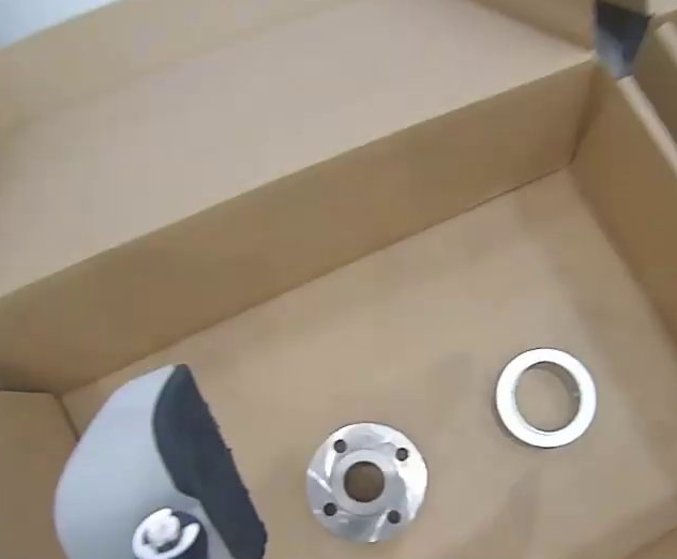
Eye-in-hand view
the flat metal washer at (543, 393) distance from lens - 0.241 m
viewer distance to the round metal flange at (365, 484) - 0.234 m
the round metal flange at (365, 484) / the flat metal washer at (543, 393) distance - 0.100 m
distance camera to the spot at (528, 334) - 0.254 m
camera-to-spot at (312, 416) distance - 0.253 m
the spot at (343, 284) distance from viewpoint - 0.276 m
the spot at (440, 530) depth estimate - 0.223 m
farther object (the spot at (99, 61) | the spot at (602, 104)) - the spot at (99, 61)
